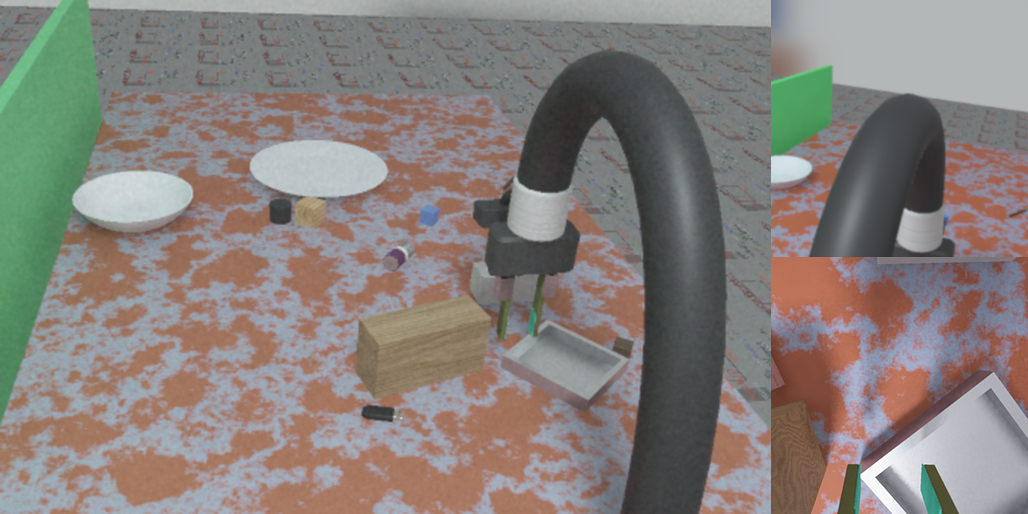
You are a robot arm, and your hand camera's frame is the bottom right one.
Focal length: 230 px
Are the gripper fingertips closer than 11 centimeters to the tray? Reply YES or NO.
YES

